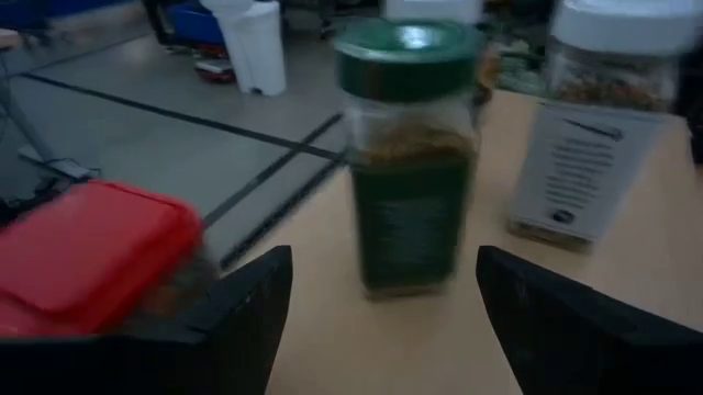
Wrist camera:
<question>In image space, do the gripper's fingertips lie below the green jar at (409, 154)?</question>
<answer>yes</answer>
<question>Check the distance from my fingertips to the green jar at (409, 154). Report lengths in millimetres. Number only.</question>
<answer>35</answer>
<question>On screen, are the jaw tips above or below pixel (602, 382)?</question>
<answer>above</answer>
